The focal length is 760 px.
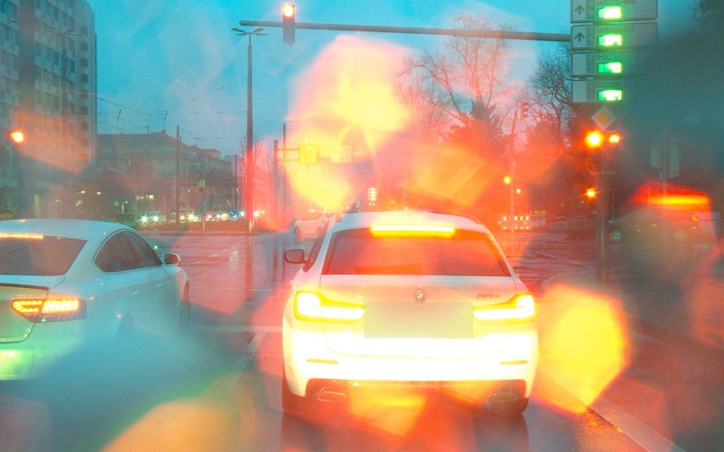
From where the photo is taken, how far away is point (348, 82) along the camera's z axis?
224ft

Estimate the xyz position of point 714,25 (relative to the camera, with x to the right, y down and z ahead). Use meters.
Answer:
(7.25, -3.93, 15.47)

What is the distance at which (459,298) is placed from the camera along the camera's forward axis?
489cm

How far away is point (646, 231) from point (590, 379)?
30.3 m

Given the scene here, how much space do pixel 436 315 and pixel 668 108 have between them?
513 inches

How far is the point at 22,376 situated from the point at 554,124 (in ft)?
44.8

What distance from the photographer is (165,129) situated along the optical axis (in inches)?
1906

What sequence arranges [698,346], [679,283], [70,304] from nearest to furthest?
[70,304] < [698,346] < [679,283]

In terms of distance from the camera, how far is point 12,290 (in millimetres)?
5048

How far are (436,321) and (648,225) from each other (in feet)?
100

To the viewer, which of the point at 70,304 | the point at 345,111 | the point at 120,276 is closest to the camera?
the point at 70,304

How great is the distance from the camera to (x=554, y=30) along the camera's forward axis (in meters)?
16.3

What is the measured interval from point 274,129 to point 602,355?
214 feet

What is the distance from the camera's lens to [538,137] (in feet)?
54.7

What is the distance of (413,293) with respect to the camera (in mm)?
4858

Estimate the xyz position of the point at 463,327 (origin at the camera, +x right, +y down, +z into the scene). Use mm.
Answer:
(651, 617, 4864)

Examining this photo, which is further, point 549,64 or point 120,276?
point 549,64

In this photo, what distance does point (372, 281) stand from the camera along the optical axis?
4857 mm

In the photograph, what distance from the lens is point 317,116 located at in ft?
226

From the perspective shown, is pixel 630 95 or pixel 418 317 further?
pixel 630 95

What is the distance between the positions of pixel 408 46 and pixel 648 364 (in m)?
4.70

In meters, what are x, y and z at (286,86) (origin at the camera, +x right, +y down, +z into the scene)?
(-6.80, -11.98, 68.12)

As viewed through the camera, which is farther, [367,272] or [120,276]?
[120,276]
